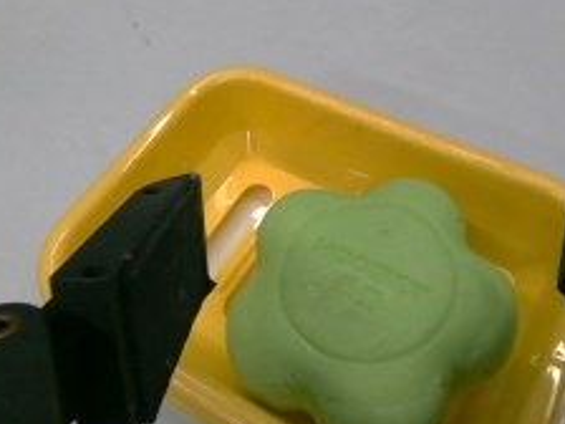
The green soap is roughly 60 millimeters across.
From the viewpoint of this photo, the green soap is 113 millimeters away.
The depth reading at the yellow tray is 180 millimeters.
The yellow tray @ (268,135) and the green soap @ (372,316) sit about 85 millimeters from each other.
